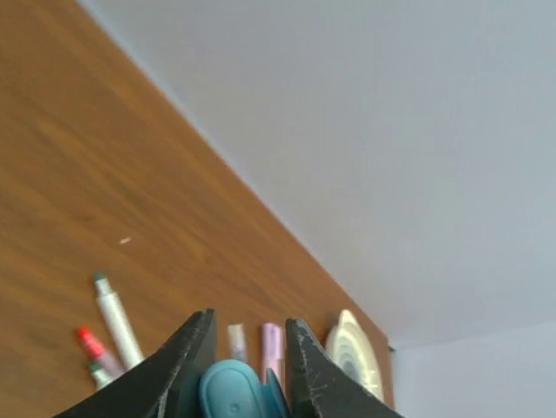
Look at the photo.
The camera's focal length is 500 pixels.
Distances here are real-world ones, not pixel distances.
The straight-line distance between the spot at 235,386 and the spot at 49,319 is 29.2 centimetres.
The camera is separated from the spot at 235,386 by 11.1 centimetres.
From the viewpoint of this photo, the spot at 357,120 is 60.4 centimetres away.
